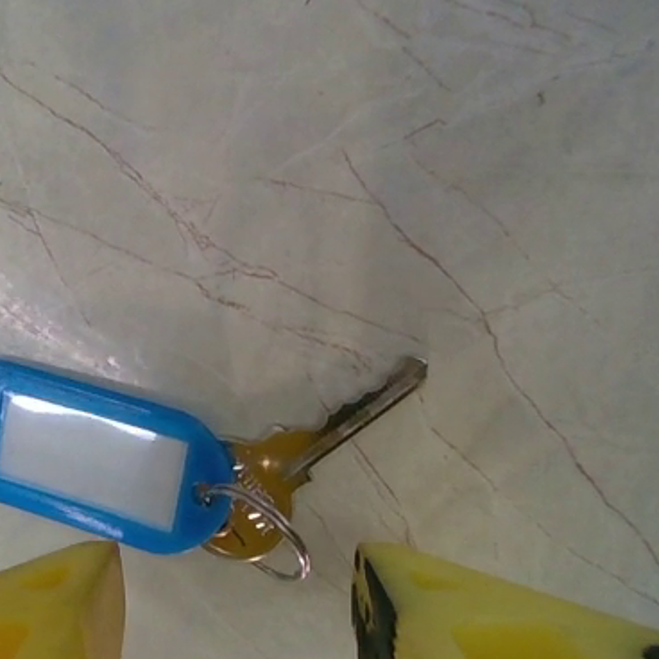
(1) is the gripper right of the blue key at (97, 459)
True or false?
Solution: true
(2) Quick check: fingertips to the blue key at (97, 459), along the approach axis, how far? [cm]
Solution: 1.9 cm
